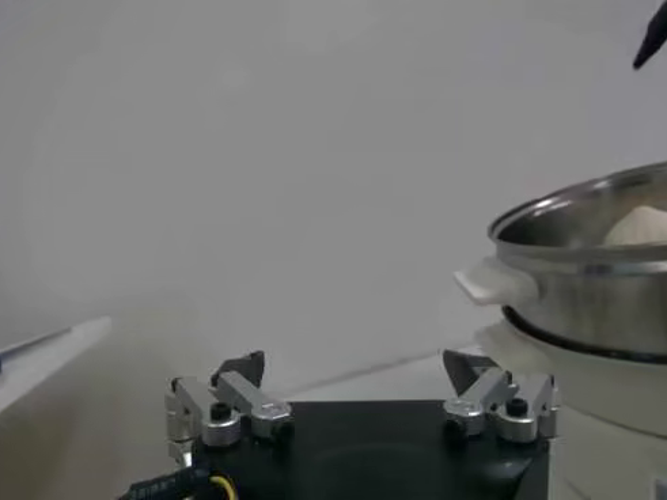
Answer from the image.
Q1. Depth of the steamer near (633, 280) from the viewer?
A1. ~25.5 cm.

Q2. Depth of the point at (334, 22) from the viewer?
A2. ~60.4 cm.

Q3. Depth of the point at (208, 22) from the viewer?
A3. ~60.4 cm.

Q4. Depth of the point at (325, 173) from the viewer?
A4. ~63.3 cm.

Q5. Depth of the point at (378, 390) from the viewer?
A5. ~61.8 cm.

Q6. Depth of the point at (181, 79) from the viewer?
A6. ~61.4 cm.

